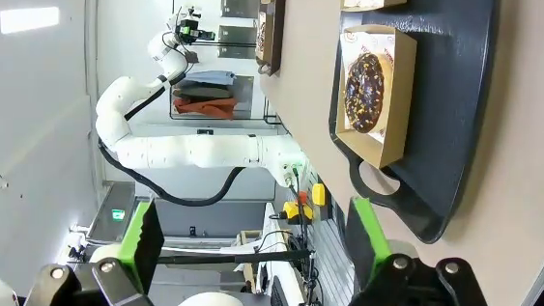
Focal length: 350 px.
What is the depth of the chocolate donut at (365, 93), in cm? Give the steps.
True size ≈ 8.7 cm
Edges: (362, 132), (372, 54)
Apparent size = √((372 - 362)² + (132 - 54)²) = 79 px
Distance from the camera = focal length × true size / apparent size = 350 × 8.7 / 79 = 38.5 cm
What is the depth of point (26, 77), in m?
2.55
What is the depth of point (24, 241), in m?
2.39
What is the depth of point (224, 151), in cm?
113.6
